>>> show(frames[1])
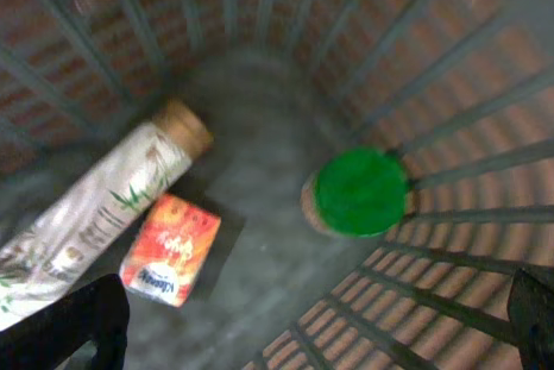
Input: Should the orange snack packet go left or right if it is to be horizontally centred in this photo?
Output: right
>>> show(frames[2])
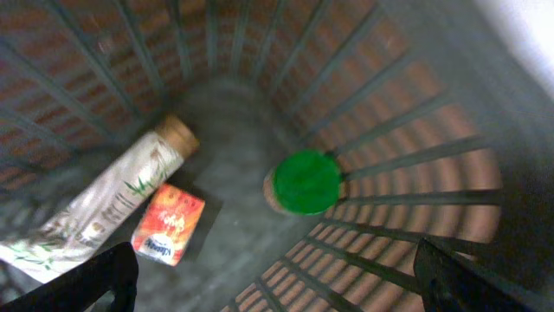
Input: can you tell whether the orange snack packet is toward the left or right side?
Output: left
